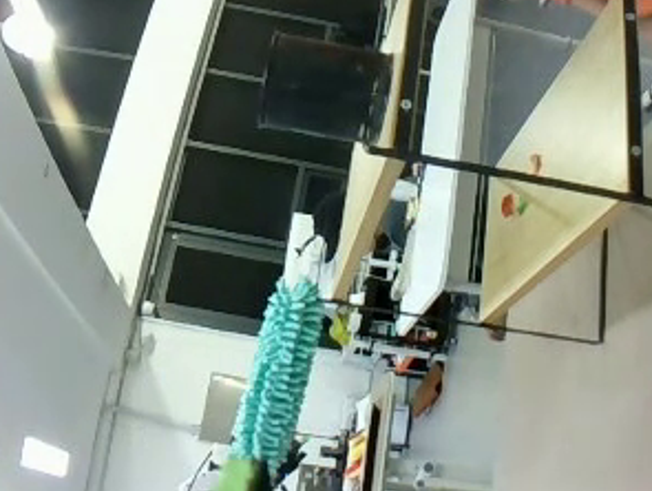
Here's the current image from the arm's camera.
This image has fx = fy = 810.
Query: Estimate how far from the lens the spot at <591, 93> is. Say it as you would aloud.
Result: Six hundred forty-two millimetres
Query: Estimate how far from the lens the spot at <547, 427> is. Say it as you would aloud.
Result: One thousand one hundred fifty-six millimetres
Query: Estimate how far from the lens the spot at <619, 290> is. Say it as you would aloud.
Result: Nine hundred eighty-two millimetres
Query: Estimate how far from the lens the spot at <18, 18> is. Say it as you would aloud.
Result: Four thousand seven hundred twenty-two millimetres
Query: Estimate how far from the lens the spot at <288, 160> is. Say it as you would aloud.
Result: Four thousand eight hundred ninety-eight millimetres
